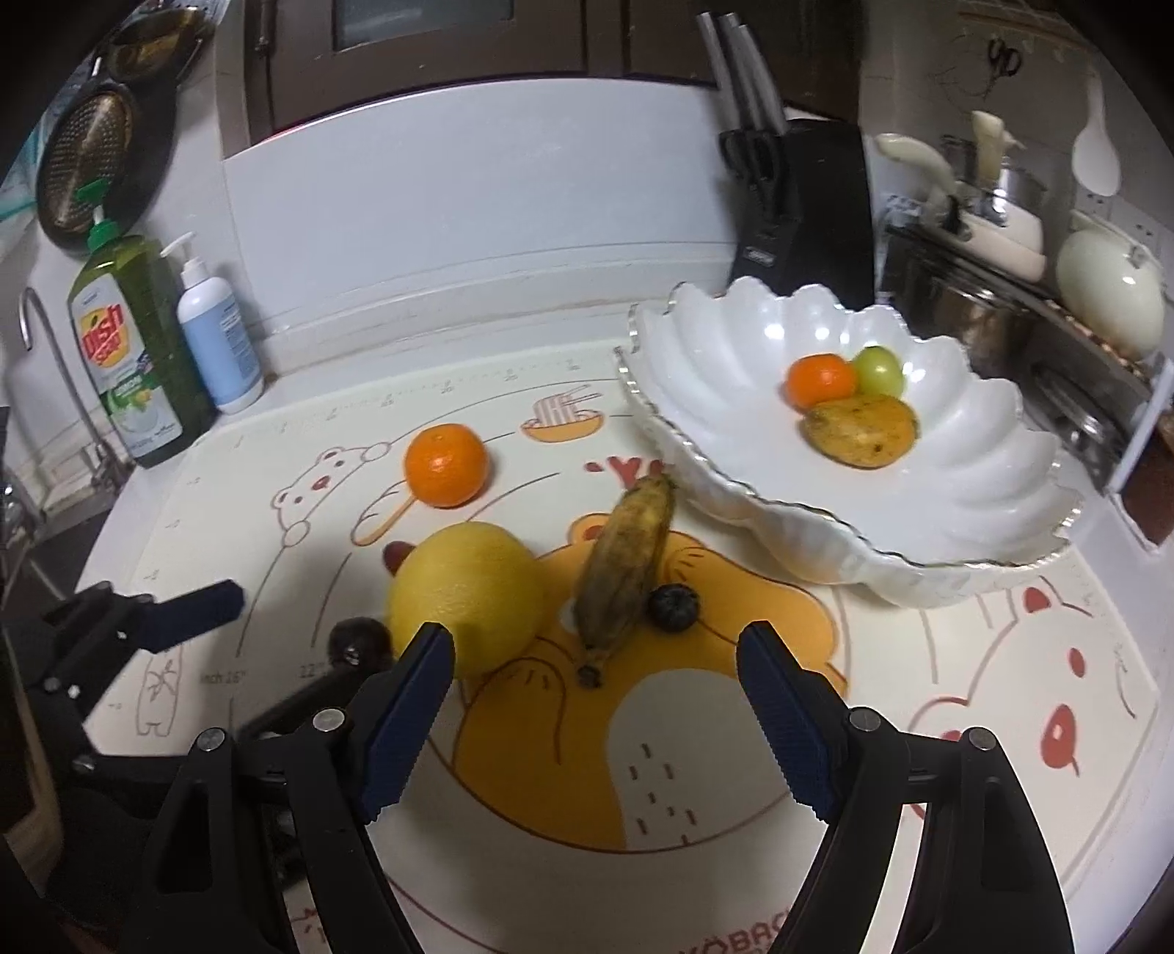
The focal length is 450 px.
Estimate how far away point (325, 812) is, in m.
0.048
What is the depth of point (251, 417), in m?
0.324
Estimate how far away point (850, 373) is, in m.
0.249
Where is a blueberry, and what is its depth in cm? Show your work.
Pixel: (672, 606)
Edge pixels: (646, 608), (700, 608)
Size in pixels = 700 - 646 = 54 px
Physical size ≈ 2.2 cm
Distance = focal length * physical size / size in pixels = 450 * 2.2 / 54 = 18.3 cm
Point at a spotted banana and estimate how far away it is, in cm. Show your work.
Pixel: (626, 566)
Edge pixels: (585, 558), (655, 588)
Size in pixels = sqrt((655 - 585)^2 + (588 - 558)^2) = 76 px
Physical size ≈ 3.0 cm
Distance = focal length * physical size / size in pixels = 450 * 3.0 / 76 = 17.8 cm
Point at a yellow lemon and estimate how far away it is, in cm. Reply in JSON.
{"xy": [467, 596], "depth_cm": 14.1}
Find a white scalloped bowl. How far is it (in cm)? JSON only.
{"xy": [976, 507], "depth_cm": 20.4}
